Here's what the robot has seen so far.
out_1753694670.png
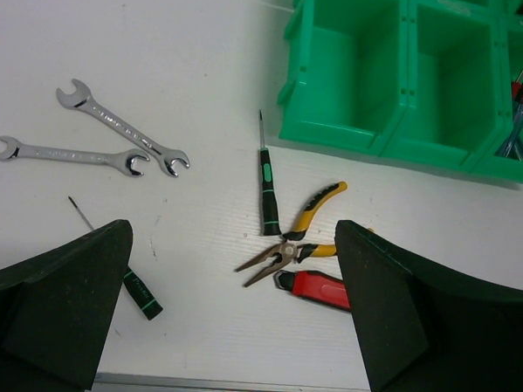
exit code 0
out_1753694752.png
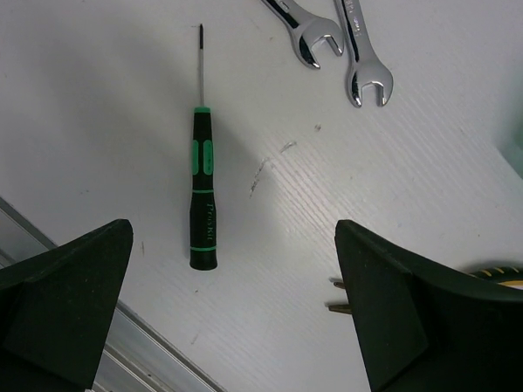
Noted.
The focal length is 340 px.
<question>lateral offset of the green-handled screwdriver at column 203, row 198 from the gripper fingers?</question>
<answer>1.9 centimeters left</answer>
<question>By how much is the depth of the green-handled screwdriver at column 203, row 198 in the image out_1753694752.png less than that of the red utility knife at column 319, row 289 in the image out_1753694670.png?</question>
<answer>15.2 centimeters</answer>
